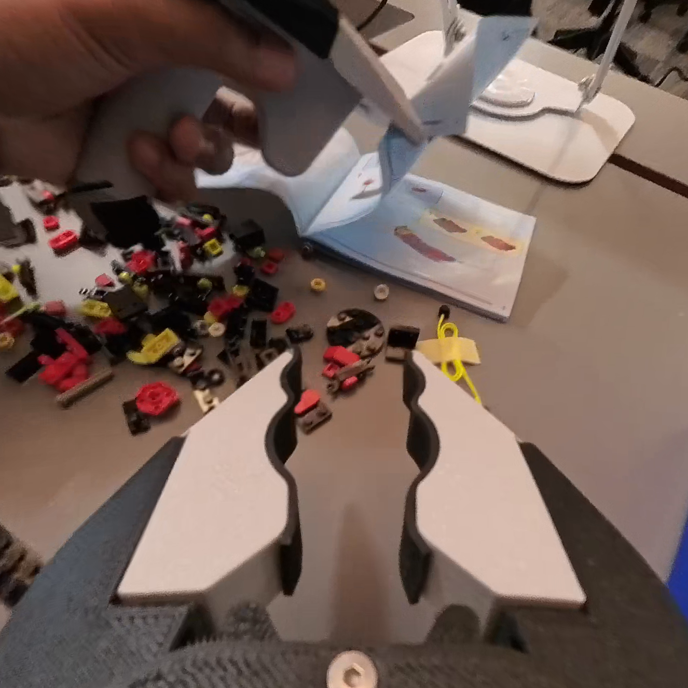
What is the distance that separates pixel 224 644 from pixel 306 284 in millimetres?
214

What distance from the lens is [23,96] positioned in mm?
161

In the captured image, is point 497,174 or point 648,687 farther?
point 497,174

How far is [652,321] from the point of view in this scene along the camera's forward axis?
255mm

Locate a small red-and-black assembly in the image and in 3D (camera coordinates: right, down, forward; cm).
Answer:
(312, 409), at (-1.4, 3.3, 19.8)

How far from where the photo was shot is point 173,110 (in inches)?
7.25

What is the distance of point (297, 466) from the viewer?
0.18 m

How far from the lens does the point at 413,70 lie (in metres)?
0.42

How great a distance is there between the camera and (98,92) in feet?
0.56

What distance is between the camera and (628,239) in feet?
0.99

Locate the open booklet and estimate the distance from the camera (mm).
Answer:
[444,258], 269 mm

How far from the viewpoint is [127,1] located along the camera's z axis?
0.503 ft

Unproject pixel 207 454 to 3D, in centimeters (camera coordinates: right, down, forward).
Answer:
(-2.8, 2.4, 8.7)

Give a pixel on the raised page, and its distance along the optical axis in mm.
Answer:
(455, 85), 210 mm

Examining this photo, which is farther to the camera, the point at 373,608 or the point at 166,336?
the point at 166,336

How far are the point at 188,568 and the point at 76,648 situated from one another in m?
0.02

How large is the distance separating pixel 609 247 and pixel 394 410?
0.681ft

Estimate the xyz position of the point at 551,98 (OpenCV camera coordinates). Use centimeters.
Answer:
(19.0, -21.8, 40.3)

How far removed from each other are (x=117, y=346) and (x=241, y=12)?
0.482ft

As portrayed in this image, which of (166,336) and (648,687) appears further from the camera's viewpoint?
(166,336)
